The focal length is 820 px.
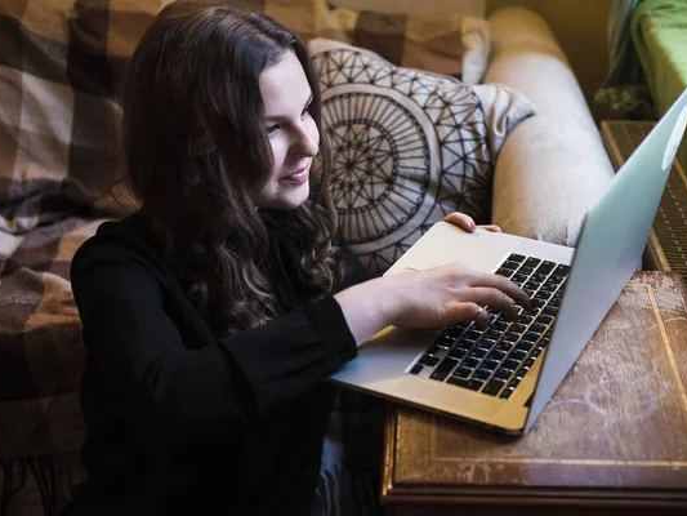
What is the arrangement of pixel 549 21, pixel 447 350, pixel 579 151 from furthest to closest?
1. pixel 549 21
2. pixel 579 151
3. pixel 447 350

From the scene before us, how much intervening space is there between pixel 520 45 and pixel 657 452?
1.25 meters

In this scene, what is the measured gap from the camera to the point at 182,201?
0.92m

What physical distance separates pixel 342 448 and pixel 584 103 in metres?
0.85

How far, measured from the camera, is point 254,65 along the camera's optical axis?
888 millimetres

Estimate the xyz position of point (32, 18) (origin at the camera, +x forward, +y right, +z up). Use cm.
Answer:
(161, -61, 47)

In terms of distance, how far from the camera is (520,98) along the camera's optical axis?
155cm

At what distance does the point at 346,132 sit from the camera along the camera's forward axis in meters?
1.57

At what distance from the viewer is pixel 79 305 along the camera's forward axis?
876 mm

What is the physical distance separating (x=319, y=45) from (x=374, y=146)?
276 millimetres

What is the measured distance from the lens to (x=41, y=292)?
4.49ft

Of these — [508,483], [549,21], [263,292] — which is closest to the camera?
[508,483]

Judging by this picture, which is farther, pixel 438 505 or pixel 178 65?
pixel 178 65

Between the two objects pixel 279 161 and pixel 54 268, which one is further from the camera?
pixel 54 268

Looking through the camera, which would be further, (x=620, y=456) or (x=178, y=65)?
(x=178, y=65)

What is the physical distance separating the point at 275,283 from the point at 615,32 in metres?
1.03

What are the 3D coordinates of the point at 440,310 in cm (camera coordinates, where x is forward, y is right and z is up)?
(83, 10, -5)

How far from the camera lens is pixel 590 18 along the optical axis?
2.01 meters

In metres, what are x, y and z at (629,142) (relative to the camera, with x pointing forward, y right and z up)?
(1.55, 0.54, 0.22)

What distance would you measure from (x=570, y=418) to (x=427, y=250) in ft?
1.04

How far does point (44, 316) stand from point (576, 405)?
34.0 inches

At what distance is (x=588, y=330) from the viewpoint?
82cm

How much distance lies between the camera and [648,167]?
759 millimetres
